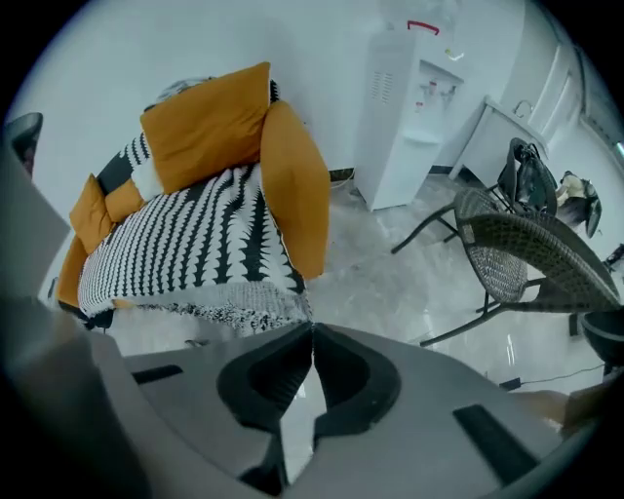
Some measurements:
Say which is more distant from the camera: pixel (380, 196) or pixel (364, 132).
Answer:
Pixel (380, 196) is further.
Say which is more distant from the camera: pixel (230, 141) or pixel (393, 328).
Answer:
Pixel (393, 328) is further.
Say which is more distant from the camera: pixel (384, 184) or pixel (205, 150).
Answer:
Pixel (384, 184) is further.
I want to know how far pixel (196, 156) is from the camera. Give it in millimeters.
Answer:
348 mm or so.
